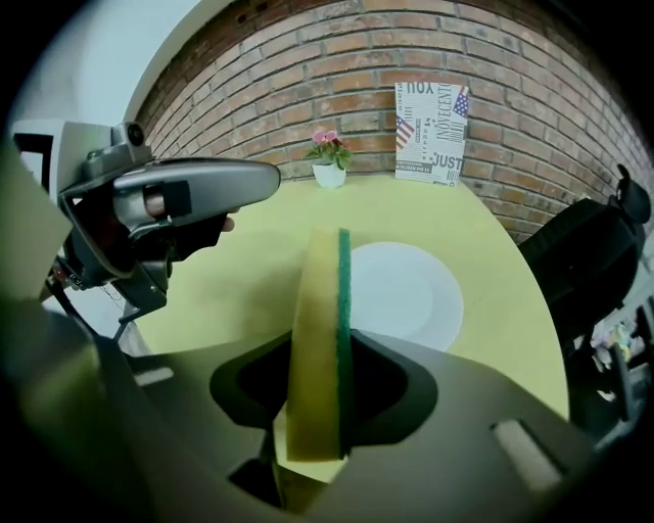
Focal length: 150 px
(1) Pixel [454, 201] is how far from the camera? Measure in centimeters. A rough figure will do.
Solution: Around 28 cm.
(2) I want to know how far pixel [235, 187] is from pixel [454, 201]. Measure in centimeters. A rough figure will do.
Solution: My estimate is 39 cm.
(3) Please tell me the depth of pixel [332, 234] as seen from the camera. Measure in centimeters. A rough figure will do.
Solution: It's roughly 13 cm from the lens.
